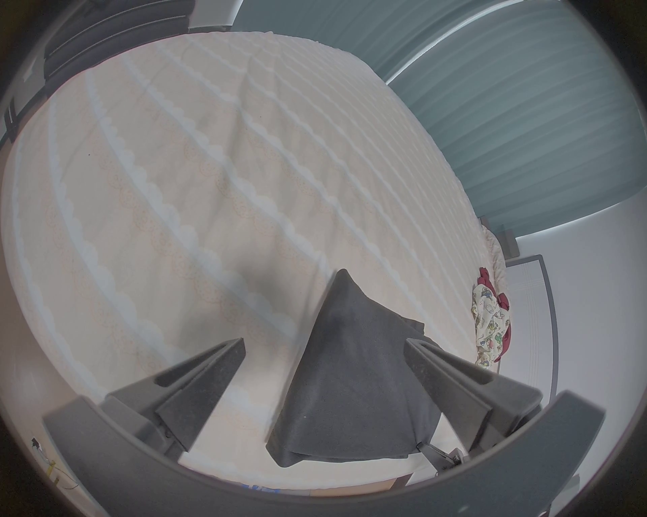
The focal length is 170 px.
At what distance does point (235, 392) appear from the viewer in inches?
4.39

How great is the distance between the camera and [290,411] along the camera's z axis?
122 mm

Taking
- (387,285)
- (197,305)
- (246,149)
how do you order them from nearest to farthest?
1. (197,305)
2. (246,149)
3. (387,285)

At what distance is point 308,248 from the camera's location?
18.4cm

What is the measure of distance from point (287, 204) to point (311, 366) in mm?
165

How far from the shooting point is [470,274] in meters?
0.537

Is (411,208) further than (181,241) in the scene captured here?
Yes

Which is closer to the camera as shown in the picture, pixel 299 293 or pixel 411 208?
pixel 299 293

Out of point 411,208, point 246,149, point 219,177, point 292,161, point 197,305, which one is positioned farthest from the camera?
point 411,208

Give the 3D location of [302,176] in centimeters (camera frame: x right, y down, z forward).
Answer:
(-2.5, -10.2, 20.2)

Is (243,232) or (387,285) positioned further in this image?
(387,285)

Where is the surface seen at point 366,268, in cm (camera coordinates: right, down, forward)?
(5.7, 1.3, 22.6)

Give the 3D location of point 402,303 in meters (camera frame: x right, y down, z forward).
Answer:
(0.126, 0.070, 0.256)

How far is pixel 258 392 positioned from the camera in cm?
12.1

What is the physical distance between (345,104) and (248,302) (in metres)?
0.454

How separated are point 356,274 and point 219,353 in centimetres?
17.2

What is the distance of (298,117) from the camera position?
226mm

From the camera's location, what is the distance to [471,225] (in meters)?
0.762

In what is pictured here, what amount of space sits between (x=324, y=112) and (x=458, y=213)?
683 millimetres

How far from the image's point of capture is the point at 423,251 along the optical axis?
0.332 meters

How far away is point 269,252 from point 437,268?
1.225ft

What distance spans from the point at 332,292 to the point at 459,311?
0.445 m

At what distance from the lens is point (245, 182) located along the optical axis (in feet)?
0.527
